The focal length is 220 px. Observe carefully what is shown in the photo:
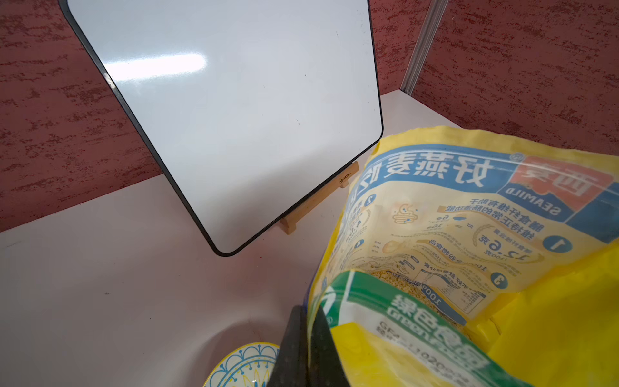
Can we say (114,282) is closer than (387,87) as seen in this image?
Yes

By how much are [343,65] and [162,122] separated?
29.7cm

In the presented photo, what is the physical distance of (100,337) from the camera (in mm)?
292

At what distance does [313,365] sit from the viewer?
0.067m

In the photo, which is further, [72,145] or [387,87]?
[387,87]

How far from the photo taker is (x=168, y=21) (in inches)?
8.57

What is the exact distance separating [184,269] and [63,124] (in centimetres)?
29.1

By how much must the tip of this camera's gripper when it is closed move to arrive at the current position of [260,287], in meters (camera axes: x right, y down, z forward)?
(-0.075, 0.090, 0.247)

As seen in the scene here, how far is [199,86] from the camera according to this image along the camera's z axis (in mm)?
247

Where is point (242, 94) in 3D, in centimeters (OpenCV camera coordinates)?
(-8.4, -11.7, 28.1)

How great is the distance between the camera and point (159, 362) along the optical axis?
0.917 ft

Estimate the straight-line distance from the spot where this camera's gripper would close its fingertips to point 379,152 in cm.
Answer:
10.3

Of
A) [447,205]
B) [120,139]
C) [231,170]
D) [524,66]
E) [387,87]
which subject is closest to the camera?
[447,205]

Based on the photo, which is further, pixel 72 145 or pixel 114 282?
pixel 72 145

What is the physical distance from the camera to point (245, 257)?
369 millimetres

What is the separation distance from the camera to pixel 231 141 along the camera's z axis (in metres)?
0.282

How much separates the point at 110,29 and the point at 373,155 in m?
0.251

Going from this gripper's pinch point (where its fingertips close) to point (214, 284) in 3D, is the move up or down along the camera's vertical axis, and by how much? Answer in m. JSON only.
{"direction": "down", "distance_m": 0.086}

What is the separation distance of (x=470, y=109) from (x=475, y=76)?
86 mm

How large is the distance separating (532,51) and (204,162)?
759 millimetres

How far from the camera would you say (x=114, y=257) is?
35.8cm

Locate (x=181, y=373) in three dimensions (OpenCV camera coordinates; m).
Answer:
(-0.159, 0.215, 0.274)

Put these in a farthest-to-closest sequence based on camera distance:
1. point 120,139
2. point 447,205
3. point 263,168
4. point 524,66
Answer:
point 524,66 → point 120,139 → point 263,168 → point 447,205

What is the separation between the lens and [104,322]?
0.303 m

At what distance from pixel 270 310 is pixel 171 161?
0.766 ft

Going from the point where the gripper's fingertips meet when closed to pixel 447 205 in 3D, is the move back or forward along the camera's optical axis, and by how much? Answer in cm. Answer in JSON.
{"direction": "forward", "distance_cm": 6.0}

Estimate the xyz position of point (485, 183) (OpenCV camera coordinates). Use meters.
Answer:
(0.118, -0.005, 0.144)
